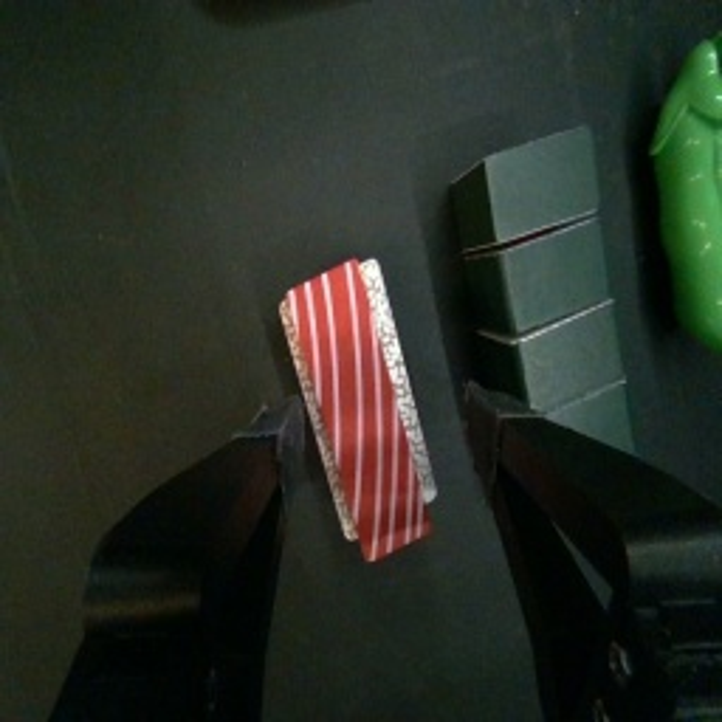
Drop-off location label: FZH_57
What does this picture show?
A gripper with two black fingers is positioned over a dark surface, with a toy-like piece of sushi between them, a dark green segmented object beside it and a shiny bright green object at the right edge.
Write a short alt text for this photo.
Black gripper fingers on either side of a toy sushi piece on a dark surface.
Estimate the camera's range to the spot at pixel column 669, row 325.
Around 202 millimetres.
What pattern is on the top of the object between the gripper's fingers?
Thin white stripes on red
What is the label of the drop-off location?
The drop-off location is labelled FZH_57.
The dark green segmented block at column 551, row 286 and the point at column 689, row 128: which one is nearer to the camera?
The dark green segmented block.
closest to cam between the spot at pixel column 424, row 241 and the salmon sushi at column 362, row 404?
The salmon sushi at column 362, row 404.
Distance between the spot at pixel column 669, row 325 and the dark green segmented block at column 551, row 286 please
Around 91 millimetres.
